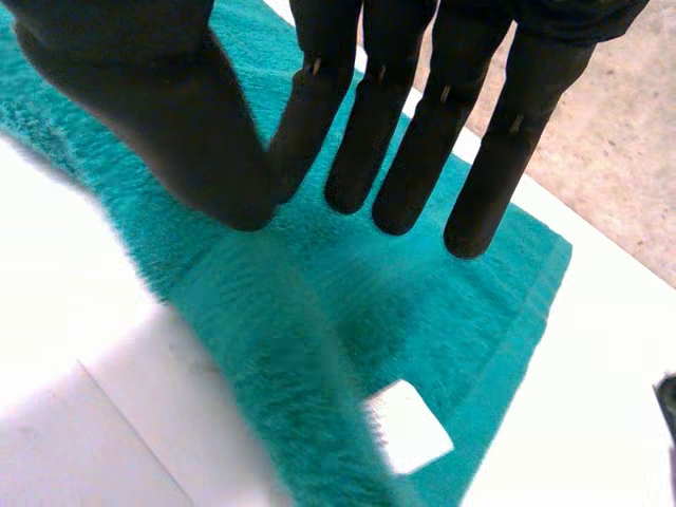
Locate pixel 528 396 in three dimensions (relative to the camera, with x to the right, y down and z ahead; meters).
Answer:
(0.093, 0.070, 0.198)

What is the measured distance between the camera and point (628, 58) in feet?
1.472

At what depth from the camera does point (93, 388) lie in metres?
0.112

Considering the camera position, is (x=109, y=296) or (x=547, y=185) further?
(x=547, y=185)

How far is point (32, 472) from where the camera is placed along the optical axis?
99 mm

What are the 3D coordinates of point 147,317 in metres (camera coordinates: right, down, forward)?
(-0.059, 0.021, 0.132)

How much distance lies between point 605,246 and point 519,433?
1.265 ft

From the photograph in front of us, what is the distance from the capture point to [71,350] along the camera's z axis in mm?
116

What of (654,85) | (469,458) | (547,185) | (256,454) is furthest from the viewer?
(547,185)

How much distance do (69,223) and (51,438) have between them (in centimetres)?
7.1

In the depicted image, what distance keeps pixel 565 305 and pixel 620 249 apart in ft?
0.920

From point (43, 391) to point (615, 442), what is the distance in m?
0.244

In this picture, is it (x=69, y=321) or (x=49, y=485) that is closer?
(x=49, y=485)

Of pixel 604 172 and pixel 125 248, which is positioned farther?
pixel 604 172

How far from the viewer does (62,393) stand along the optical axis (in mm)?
109

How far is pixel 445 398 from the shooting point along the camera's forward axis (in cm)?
17.2

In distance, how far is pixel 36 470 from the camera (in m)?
0.099

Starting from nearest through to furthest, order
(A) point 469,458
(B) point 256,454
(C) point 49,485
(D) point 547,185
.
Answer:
1. (C) point 49,485
2. (B) point 256,454
3. (A) point 469,458
4. (D) point 547,185

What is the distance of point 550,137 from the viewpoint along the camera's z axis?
1.691 ft

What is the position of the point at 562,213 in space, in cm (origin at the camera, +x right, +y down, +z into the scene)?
(27.1, -4.3, 49.2)

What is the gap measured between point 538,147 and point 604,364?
0.351 m

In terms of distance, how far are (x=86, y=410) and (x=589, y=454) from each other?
207 millimetres

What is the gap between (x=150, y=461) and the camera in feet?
0.352
